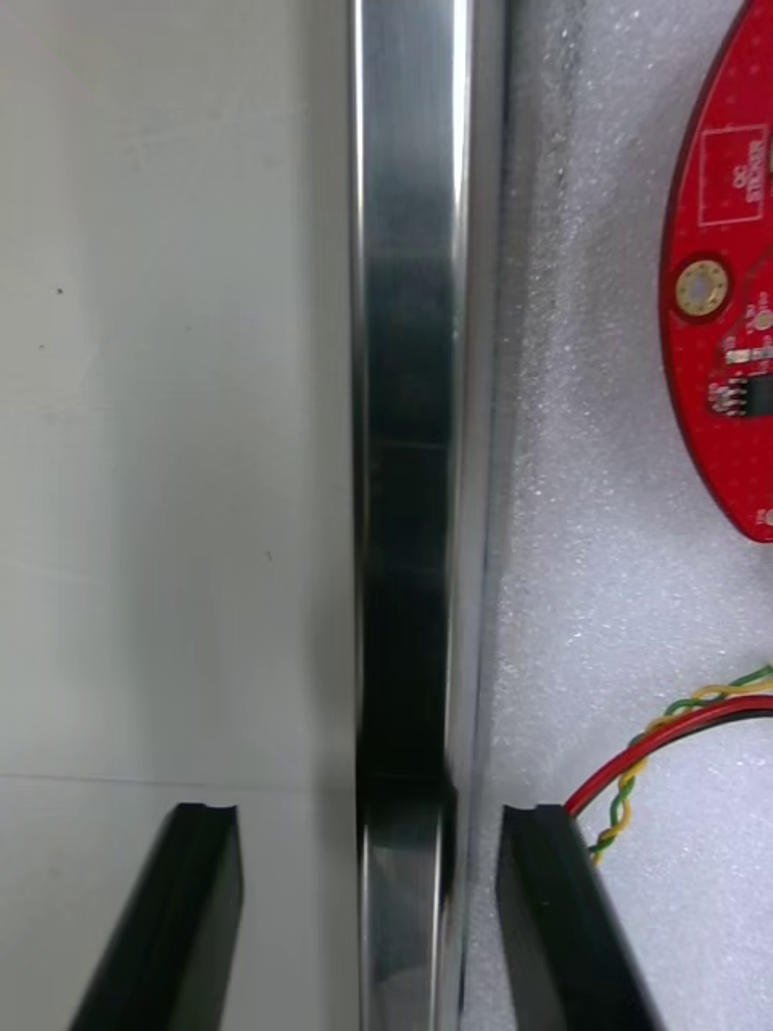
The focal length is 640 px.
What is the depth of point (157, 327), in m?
0.091
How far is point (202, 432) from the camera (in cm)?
9.6
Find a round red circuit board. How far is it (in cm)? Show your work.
Location: (717, 245)
Endpoints: (716, 63), (716, 498)
Size in the image = 498 − 63 = 435 px
True size ≈ 4.7 cm
Distance from the camera = focal length × true size ÷ size in the image = 640 × 4.7 ÷ 435 = 6.9 cm
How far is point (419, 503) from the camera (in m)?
0.075
